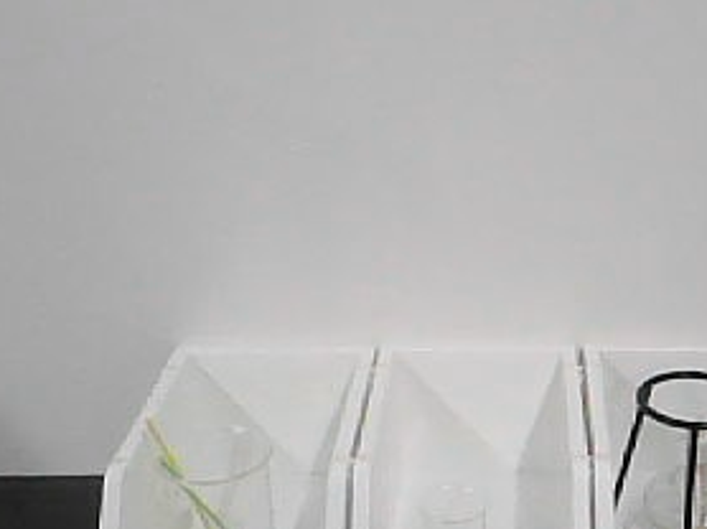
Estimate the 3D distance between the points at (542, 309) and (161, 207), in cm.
29.5
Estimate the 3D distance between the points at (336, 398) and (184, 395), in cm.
11.5
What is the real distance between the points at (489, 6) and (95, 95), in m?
0.292
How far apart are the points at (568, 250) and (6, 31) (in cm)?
43.0
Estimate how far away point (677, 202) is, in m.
0.933
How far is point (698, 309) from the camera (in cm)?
96.9
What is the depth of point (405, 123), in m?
0.906
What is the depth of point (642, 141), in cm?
91.3
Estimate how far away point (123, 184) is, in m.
0.922
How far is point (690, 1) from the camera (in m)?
0.875
